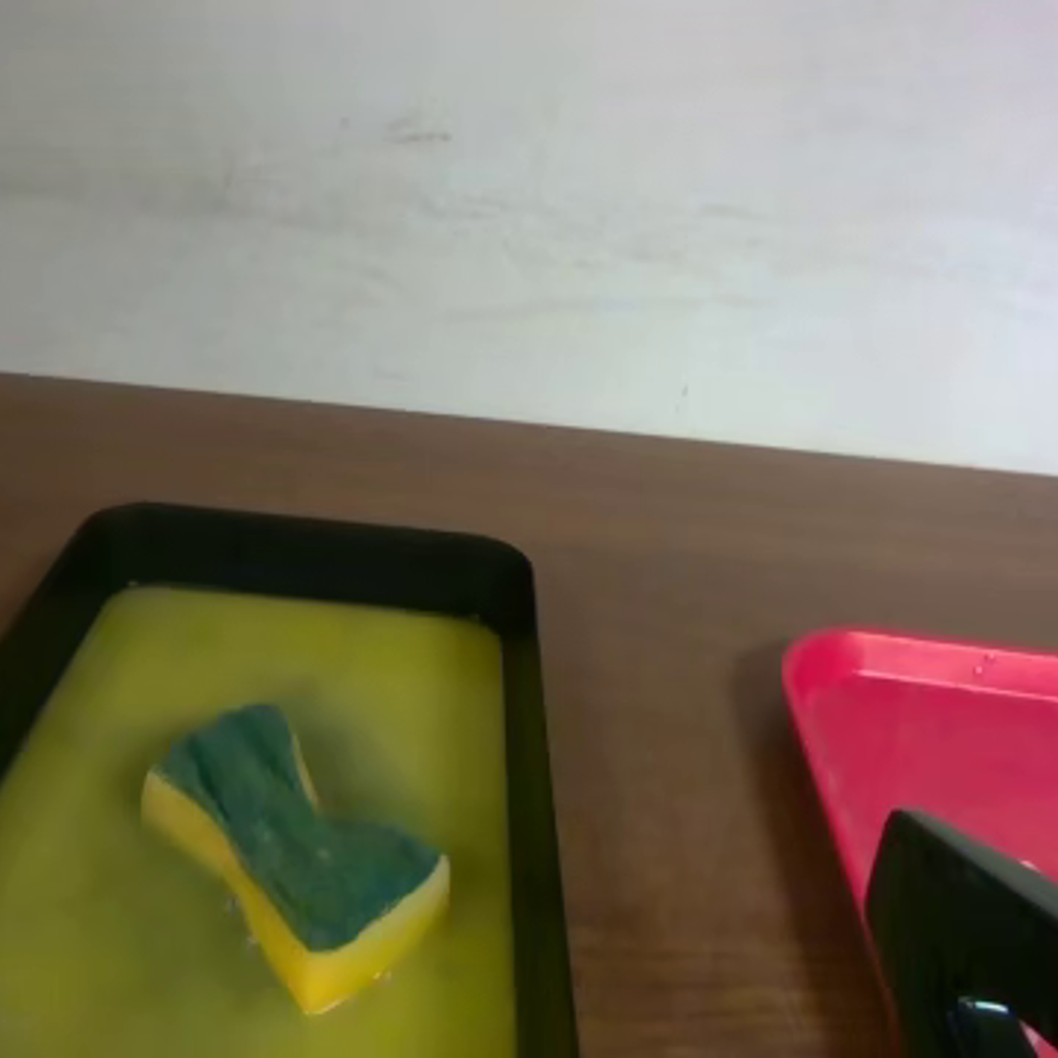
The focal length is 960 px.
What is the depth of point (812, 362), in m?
0.60
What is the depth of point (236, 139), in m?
0.57
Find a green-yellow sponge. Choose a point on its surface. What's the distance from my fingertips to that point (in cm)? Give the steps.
Where the fingertips would meet: pixel (399, 869), depth ≈ 9.5 cm
Green-yellow sponge: pixel (342, 883), depth ≈ 26.3 cm
Ahead = object depth − fingertip depth = 26.3 − 9.5 = 16.8 cm
Right of the fingertips ≈ -1.8 cm
Down from the fingertips ≈ 6.3 cm
Distance = √(ahead² + right² + down²) = √(16.8² + (-1.8)² + 6.3²) = 18.0 cm
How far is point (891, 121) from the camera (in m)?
0.53
